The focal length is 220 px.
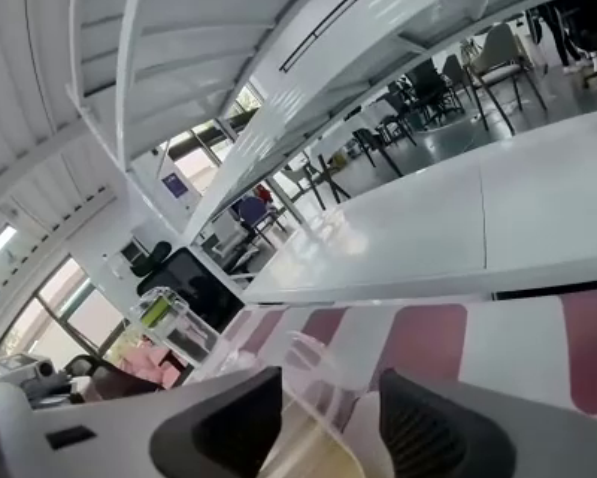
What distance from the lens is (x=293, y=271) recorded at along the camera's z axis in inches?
32.96

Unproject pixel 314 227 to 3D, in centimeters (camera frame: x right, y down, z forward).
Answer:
(7.6, -5.6, 110.2)

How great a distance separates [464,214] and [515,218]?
118 millimetres

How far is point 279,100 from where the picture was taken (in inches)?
11.55

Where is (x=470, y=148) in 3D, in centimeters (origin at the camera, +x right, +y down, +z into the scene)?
(140.6, -79.4, 152.2)

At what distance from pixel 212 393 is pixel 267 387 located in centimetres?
2.3

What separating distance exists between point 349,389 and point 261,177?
3.672 ft

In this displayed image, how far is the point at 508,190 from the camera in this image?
369 millimetres

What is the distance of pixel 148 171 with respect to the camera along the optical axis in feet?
12.546

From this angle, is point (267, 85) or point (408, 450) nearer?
point (408, 450)

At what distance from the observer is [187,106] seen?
0.859 metres

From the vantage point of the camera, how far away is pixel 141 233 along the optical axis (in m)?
3.408

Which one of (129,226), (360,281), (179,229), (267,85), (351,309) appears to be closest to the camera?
(351,309)

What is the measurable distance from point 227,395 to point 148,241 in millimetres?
4156

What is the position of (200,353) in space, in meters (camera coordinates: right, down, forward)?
(-0.152, 0.169, 0.308)

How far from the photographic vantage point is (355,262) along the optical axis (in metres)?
0.589

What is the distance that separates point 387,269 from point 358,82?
1.929 feet

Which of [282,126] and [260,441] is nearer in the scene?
[260,441]

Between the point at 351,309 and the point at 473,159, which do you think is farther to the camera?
the point at 473,159

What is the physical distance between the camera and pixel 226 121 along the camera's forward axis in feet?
3.896

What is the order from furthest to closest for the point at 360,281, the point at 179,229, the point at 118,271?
the point at 118,271 > the point at 179,229 > the point at 360,281

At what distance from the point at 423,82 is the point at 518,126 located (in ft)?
6.887

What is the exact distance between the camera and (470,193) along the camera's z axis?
459 millimetres
